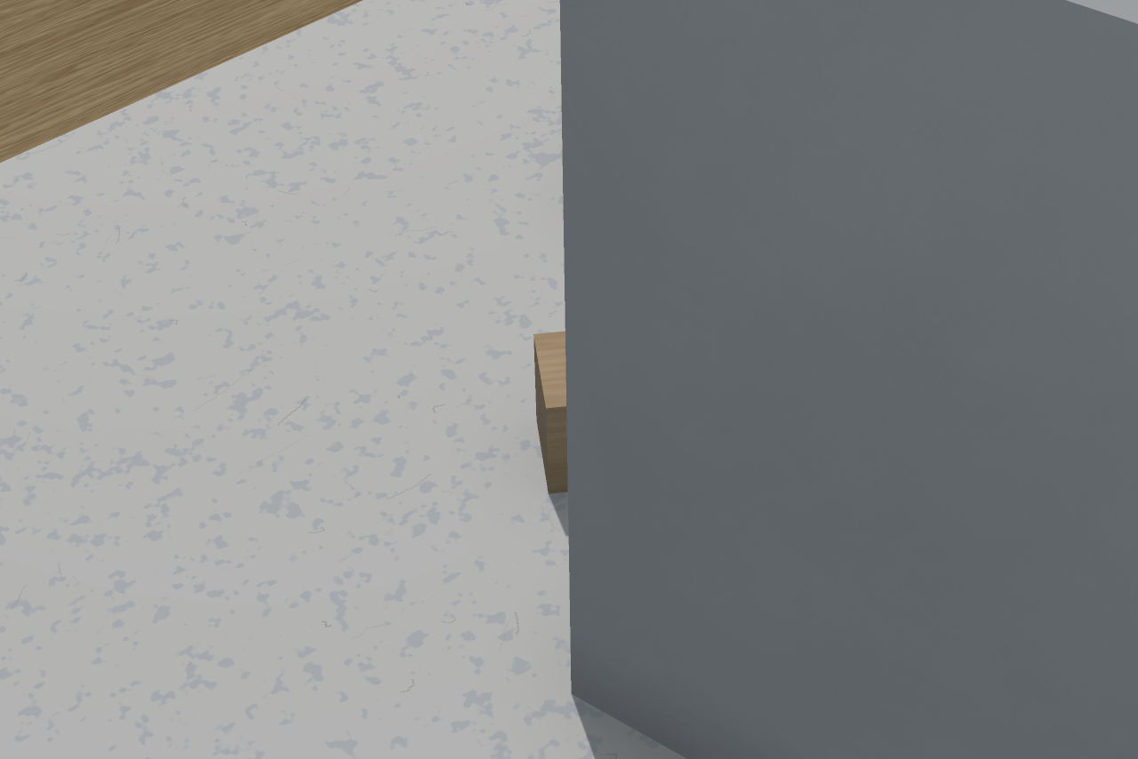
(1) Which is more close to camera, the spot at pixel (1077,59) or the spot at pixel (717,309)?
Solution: The spot at pixel (1077,59).
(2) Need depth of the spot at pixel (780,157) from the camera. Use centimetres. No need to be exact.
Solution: 40 centimetres.
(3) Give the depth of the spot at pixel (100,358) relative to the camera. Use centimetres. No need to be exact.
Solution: 72 centimetres.
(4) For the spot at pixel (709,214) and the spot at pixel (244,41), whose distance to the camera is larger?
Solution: The spot at pixel (244,41).
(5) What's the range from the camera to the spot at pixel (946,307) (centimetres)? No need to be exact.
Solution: 40 centimetres.
